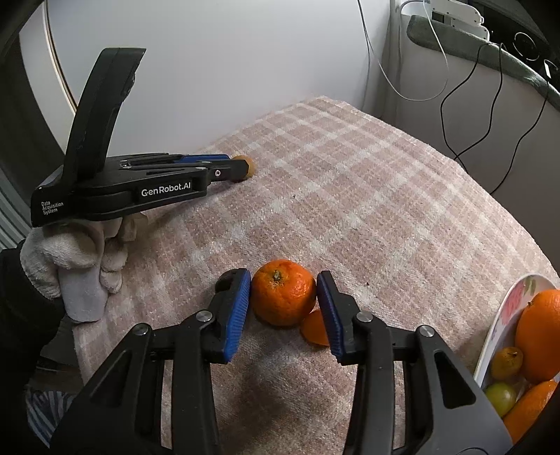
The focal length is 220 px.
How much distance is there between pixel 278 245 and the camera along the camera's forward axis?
0.523 ft

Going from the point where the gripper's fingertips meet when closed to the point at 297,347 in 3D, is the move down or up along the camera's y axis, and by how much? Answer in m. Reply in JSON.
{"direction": "down", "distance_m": 0.039}

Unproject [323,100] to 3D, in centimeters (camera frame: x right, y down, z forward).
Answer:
(6.8, -19.3, 30.4)

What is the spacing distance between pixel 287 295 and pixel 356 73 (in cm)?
46.6

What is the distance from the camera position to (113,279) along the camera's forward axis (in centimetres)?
13.4

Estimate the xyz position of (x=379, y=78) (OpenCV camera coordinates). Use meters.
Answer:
(0.245, -0.355, 0.410)

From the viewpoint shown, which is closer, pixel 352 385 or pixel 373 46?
pixel 352 385

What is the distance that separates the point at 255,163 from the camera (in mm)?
223

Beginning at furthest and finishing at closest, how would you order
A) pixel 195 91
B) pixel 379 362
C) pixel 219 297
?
pixel 195 91, pixel 219 297, pixel 379 362

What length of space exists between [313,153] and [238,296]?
0.176 meters

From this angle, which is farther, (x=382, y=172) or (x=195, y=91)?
(x=195, y=91)

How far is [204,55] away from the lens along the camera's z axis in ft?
0.653

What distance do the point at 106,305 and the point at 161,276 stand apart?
0.068m

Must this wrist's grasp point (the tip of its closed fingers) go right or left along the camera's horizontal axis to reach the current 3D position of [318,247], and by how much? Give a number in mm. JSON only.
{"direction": "right", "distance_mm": 26}

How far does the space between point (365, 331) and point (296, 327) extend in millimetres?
61

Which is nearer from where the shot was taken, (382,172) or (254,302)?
(254,302)

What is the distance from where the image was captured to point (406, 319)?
0.114 meters

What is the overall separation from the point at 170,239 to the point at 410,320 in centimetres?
19.7

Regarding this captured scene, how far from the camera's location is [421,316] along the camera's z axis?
0.370 ft

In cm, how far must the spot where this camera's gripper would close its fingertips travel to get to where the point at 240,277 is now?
3.0

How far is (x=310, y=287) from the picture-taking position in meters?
0.113

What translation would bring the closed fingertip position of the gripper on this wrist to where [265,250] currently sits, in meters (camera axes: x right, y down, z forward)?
(-0.012, -0.015, 0.029)

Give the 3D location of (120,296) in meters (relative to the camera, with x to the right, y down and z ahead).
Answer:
(-0.137, 0.064, 0.138)

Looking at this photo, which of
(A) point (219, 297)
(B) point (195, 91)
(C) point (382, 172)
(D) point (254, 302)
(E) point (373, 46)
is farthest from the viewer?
(E) point (373, 46)

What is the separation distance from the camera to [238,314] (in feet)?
0.279

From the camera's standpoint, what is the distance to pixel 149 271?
152 millimetres

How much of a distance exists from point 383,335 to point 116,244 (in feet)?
0.596
